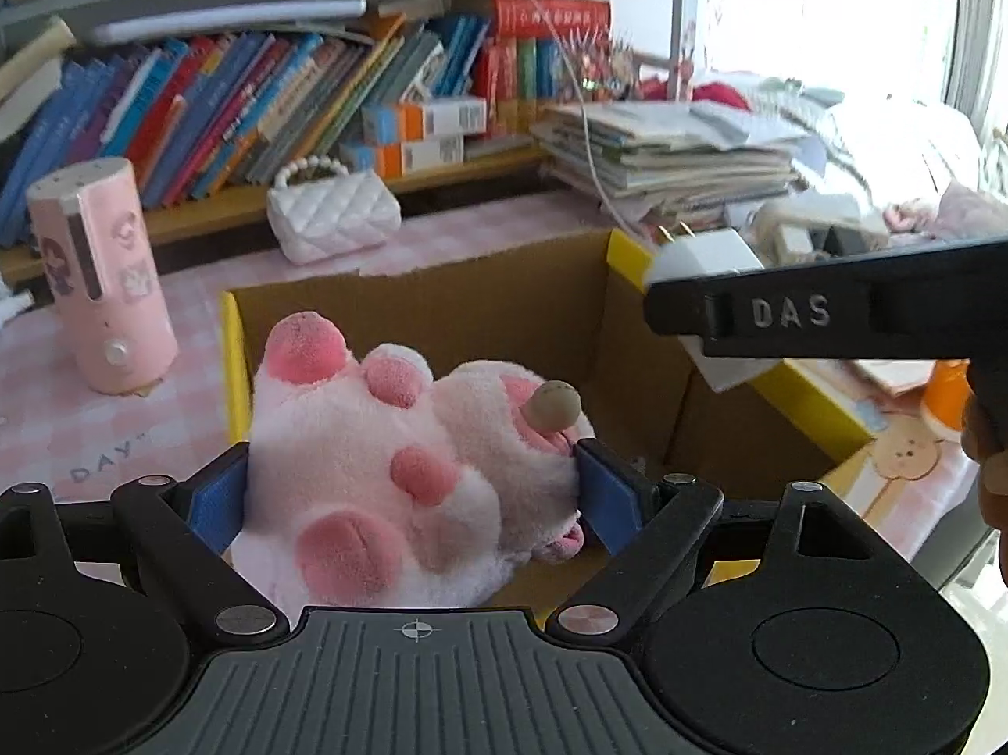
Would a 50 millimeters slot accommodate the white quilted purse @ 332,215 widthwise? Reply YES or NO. NO
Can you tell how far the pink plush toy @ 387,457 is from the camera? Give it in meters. Around 0.120 meters.
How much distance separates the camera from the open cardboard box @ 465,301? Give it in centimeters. About 33.5 centimeters from the camera.
